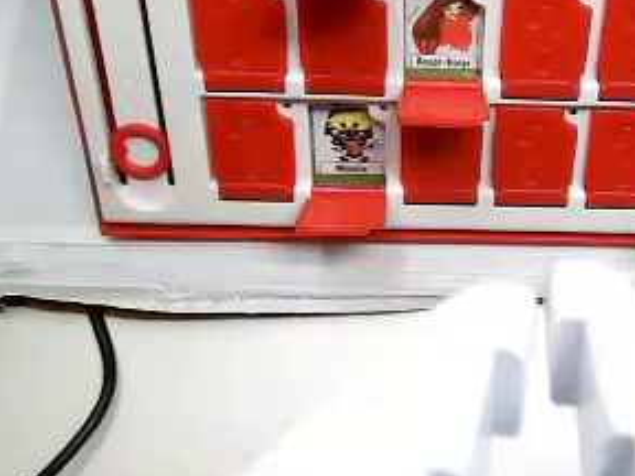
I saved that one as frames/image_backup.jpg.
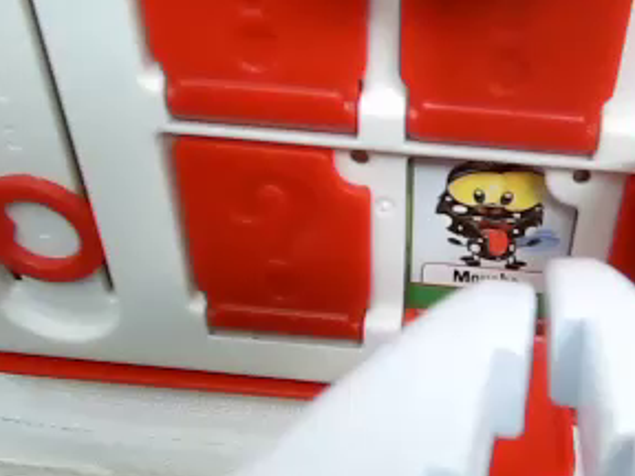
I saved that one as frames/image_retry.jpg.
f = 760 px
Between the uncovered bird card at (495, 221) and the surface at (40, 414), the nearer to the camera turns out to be the uncovered bird card at (495, 221).
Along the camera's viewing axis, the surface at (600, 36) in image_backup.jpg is 229 mm out.
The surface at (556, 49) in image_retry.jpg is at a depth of 90 mm.
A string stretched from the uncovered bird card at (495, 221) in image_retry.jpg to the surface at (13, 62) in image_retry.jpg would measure 71 mm.
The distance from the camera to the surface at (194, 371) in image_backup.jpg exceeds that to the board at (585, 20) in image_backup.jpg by 66 mm.
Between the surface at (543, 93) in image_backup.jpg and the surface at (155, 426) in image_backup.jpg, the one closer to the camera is the surface at (543, 93) in image_backup.jpg.
